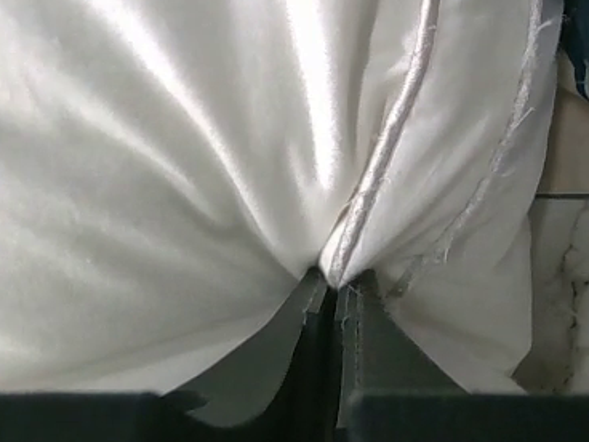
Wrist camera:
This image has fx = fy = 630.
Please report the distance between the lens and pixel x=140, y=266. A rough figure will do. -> 14 cm.
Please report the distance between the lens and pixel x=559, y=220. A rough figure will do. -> 21 cm.
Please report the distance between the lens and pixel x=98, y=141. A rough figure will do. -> 13 cm.
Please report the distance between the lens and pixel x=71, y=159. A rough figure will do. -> 13 cm.
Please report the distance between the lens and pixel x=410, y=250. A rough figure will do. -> 13 cm.
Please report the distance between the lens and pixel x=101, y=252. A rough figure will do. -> 13 cm.
